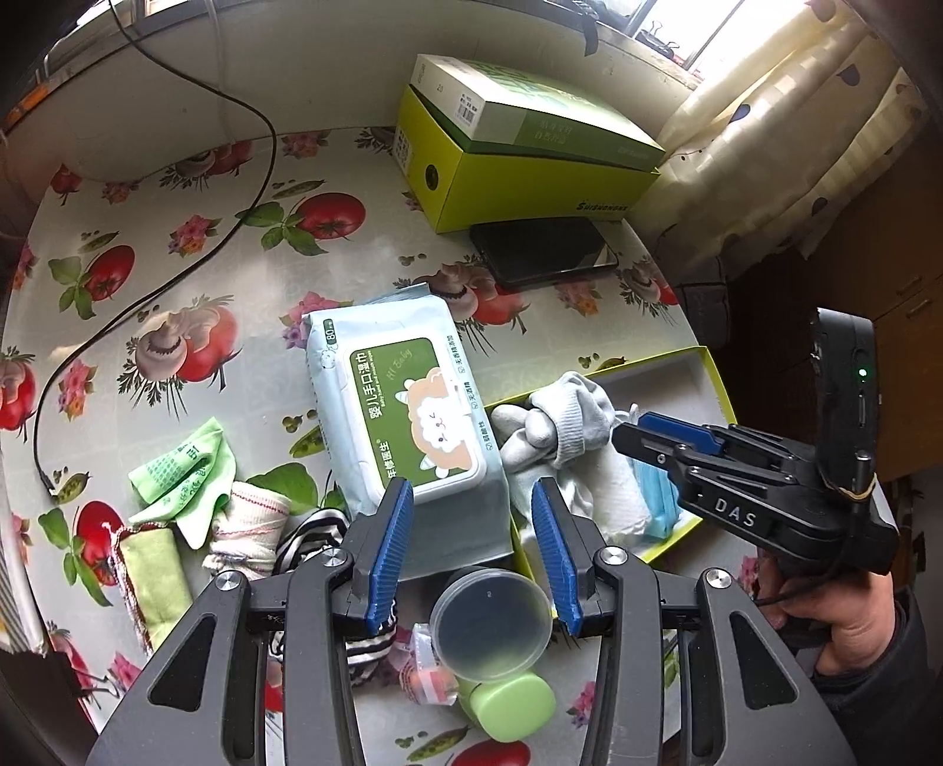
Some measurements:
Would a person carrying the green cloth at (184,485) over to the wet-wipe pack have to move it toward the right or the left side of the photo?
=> Right
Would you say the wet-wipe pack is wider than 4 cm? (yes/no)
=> Yes
